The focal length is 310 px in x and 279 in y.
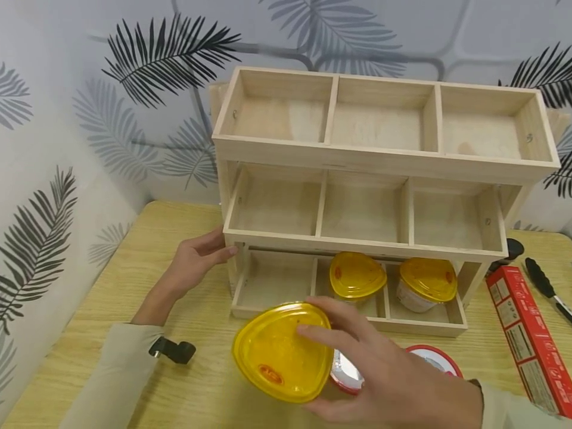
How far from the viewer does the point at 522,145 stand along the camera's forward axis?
370 millimetres

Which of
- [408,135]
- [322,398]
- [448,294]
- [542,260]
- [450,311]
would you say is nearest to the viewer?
[322,398]

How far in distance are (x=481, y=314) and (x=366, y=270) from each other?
25.5 cm

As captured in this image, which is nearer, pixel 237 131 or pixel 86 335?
pixel 237 131

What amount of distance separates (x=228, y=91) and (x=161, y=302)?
0.33 m

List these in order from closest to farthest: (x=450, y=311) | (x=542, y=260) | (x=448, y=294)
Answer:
(x=448, y=294)
(x=450, y=311)
(x=542, y=260)

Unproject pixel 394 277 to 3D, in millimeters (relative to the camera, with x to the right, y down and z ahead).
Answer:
(207, 133, 569)

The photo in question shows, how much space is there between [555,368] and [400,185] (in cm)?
37.5

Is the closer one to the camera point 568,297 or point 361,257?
point 361,257

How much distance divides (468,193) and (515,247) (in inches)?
6.61

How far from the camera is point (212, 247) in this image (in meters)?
0.53

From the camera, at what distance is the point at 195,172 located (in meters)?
0.67

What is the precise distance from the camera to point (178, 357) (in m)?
0.47

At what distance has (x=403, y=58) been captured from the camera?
0.42 meters

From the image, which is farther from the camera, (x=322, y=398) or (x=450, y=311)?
(x=450, y=311)

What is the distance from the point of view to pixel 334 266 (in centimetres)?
50.9

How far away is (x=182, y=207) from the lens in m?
0.77

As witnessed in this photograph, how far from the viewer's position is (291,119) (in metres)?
0.43

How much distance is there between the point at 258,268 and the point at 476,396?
444mm

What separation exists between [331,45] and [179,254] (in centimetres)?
40.9

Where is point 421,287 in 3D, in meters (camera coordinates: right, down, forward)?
(0.218, 0.131, 0.475)

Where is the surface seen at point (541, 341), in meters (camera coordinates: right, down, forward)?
(0.398, 0.219, 0.440)

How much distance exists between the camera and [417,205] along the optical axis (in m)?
0.47
